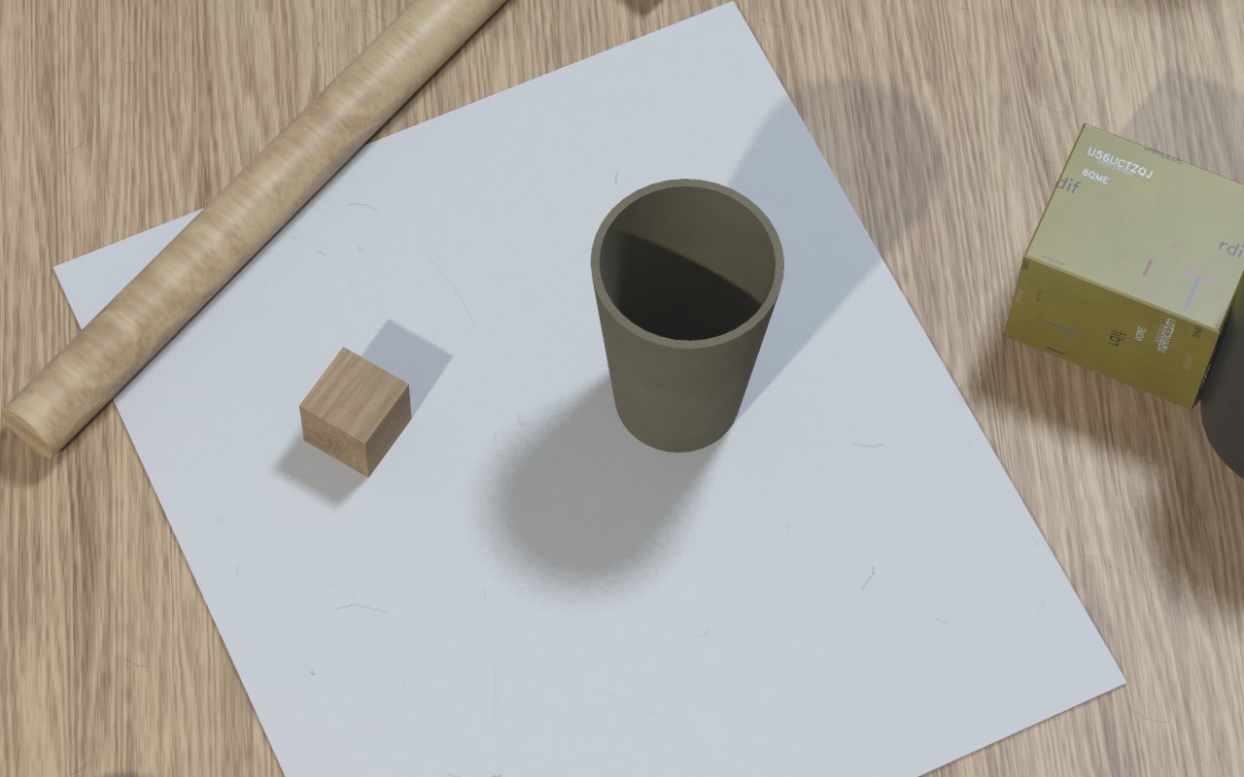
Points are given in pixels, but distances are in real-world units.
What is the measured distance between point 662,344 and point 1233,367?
0.208 metres

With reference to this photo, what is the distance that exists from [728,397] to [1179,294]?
0.163 metres

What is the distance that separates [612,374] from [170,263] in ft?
0.556

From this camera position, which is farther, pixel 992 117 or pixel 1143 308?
pixel 992 117

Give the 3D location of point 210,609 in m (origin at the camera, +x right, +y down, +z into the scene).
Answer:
(-0.146, 0.078, 1.226)

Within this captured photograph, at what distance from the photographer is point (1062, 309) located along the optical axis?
1.248m

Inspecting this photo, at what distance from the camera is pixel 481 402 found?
49.79 inches

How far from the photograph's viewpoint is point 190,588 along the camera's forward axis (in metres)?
1.231

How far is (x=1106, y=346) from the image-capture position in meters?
1.256

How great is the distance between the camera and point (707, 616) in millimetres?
1228

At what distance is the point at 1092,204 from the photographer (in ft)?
4.060

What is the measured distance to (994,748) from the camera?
1209mm

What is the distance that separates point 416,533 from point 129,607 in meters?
0.105

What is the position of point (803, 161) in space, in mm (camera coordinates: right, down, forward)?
(69, -86, 1313)

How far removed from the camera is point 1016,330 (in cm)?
127.5
